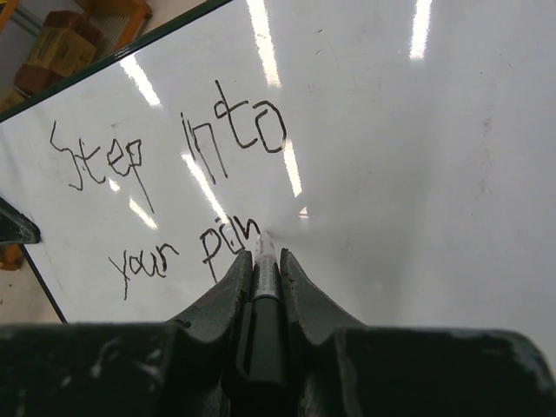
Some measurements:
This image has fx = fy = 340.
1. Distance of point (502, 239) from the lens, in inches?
7.3 in or so.
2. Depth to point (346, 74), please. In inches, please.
Looks like 7.1 in.
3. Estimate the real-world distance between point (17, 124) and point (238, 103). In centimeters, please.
I get 18.6 cm.
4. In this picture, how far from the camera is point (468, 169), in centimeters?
About 18.0 cm from the camera.
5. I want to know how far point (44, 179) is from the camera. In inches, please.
Looks like 10.6 in.
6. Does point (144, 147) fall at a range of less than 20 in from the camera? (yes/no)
Yes
